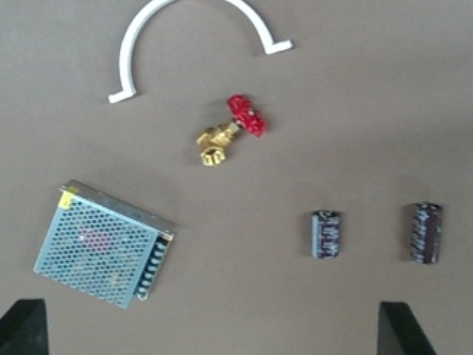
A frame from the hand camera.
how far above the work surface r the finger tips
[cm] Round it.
46
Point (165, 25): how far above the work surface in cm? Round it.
0
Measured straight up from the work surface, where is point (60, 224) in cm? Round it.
4
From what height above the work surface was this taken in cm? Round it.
61
